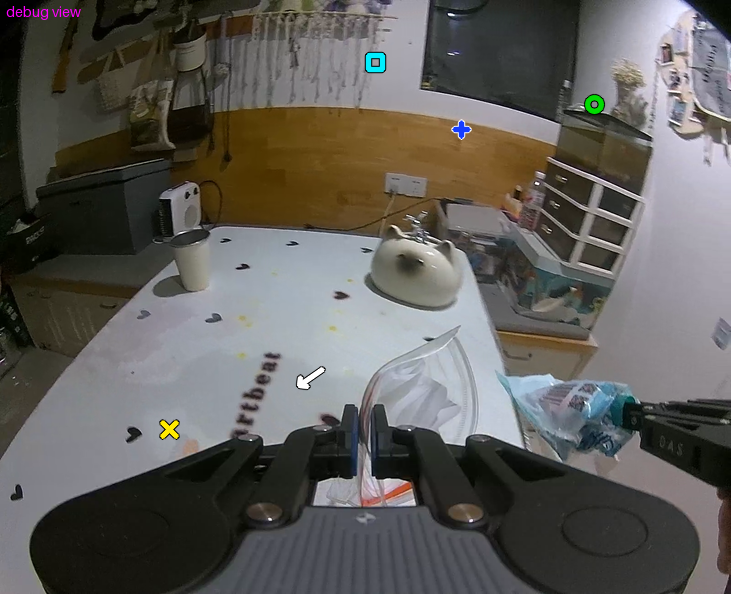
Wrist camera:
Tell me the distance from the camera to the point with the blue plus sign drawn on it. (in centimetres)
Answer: 114.9 cm
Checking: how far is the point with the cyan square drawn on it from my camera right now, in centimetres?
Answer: 102.3 cm
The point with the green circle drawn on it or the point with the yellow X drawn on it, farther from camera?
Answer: the point with the green circle drawn on it
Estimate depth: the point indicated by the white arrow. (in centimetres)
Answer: 43.8 cm
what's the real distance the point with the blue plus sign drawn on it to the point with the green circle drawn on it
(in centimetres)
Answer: 59.0 cm
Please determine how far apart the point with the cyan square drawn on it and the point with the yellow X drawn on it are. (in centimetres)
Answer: 138.0 cm
